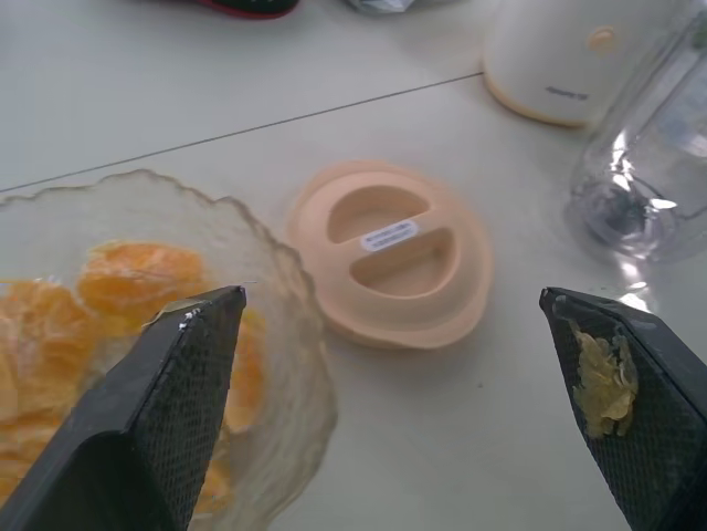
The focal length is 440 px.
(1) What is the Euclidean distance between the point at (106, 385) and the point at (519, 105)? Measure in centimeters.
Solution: Roughly 40.6cm.
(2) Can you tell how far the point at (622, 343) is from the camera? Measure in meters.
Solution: Roughly 0.072m.
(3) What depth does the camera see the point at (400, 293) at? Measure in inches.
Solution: Roughly 10.2in.
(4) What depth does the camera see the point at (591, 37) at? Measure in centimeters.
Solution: Roughly 33.1cm.
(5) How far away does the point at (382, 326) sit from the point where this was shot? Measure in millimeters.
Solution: Roughly 236mm.
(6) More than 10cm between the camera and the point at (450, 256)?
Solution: Yes.
